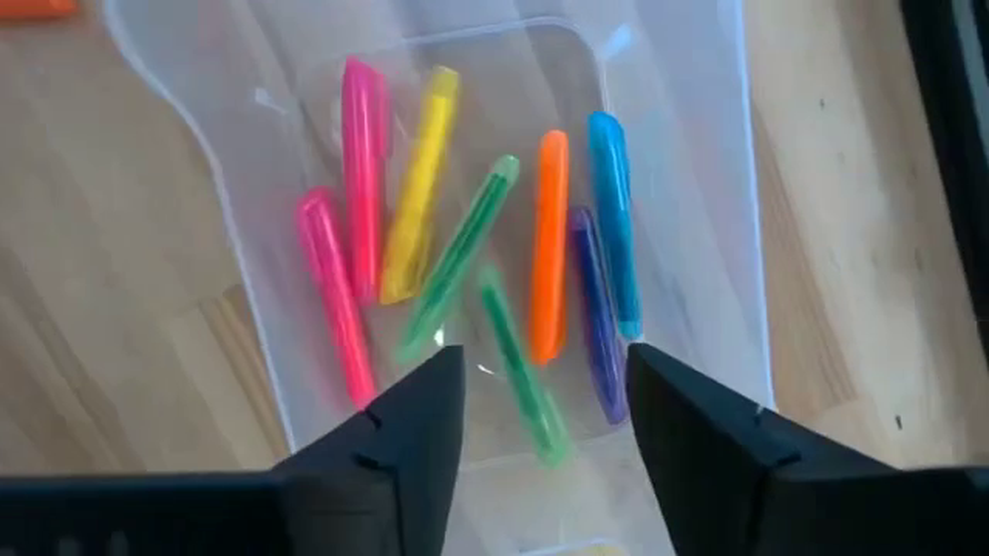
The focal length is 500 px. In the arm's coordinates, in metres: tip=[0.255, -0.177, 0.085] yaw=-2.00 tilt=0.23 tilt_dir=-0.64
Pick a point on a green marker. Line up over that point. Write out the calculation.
Green marker: at (441, 286)
Going straight down, the gripper lands at: (518, 294)
Error right in the picture ~ -0.031 m
Error up in the picture ~ 0.003 m
Picture right, in the arm's axes = (cos(yaw), sin(yaw)) = (cos(-2.00), sin(-2.00)) = (-0.416, -0.909)
Picture up, in the arm's axes = (-sin(yaw), cos(yaw)) = (0.909, -0.416)
Move = error right * picture right + error up * picture up = -0.031 * (-0.416, -0.909) + 0.003 * (0.909, -0.416) = (0.016, 0.027) m
New position = tip + move = (0.255, -0.177) + (0.016, 0.027) = (0.271, -0.150) m
Distance to move = sqrt(0.016**2 + 0.027**2) = 0.031 m
Lined up before the move (within 0.02 m)? 0.031 >= 0.02, so no
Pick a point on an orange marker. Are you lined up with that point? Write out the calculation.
Orange marker: at (547, 314)
Going straight down, the gripper lands at: (518, 294)
Error right in the picture ~ 0.011 m
Error up in the picture ~ -0.007 m
Picture right, in the arm's axes = (cos(yaw), sin(yaw)) = (cos(-2.00), sin(-2.00)) = (-0.416, -0.909)
Picture up, in the arm's axes = (-sin(yaw), cos(yaw)) = (0.909, -0.416)
Move = error right * picture right + error up * picture up = 0.011 * (-0.416, -0.909) + (-0.007) * (0.909, -0.416) = (-0.011, -0.007) m
New position = tip + move = (0.255, -0.177) + (-0.011, -0.007) = (0.244, -0.184) m
Distance to move = sqrt((-0.011)**2 + (-0.007)**2) = 0.013 m
Lined up (within 0.02 m)? 0.013 < 0.02, so yes
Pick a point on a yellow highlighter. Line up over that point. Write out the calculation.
Yellow highlighter: at (410, 233)
Going straight down, the gripper lands at: (518, 294)
Error right in the picture ~ -0.042 m
Error up in the picture ~ 0.024 m
Picture right, in the arm's axes = (cos(yaw), sin(yaw)) = (cos(-2.00), sin(-2.00)) = (-0.416, -0.909)
Picture up, in the arm's axes = (-sin(yaw), cos(yaw)) = (0.909, -0.416)
Move = error right * picture right + error up * picture up = -0.042 * (-0.416, -0.909) + 0.024 * (0.909, -0.416) = (0.039, 0.028) m
New position = tip + move = (0.255, -0.177) + (0.039, 0.028) = (0.294, -0.149) m
Distance to move = sqrt(0.039**2 + 0.028**2) = 0.048 m
Lined up before the move (within 0.02 m)? 0.048 >= 0.02, so no
